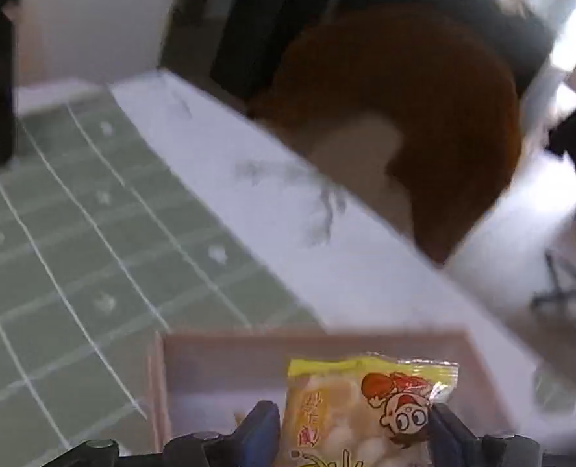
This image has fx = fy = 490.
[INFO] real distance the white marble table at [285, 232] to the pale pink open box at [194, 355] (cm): 18.8
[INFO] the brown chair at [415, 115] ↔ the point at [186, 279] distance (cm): 64.2
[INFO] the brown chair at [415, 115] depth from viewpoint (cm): 85.0
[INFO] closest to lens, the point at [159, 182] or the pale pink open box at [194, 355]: pale pink open box at [194, 355]
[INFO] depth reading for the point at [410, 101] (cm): 85.6
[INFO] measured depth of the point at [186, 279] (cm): 34.1
